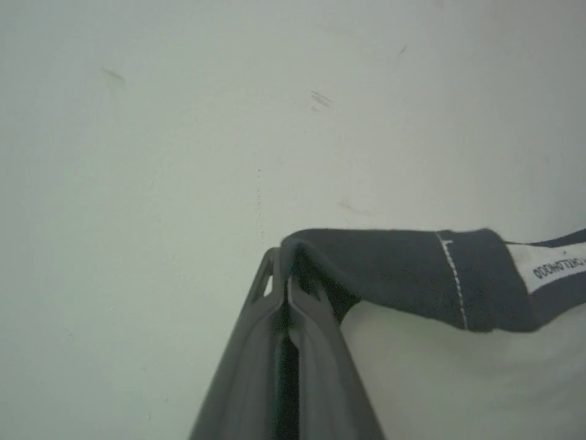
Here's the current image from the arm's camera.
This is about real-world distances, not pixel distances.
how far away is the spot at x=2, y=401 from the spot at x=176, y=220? approx 15.7 centimetres
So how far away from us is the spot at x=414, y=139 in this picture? Approximately 20.0 centimetres.
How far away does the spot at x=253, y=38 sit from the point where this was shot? It's about 17.8 centimetres away.
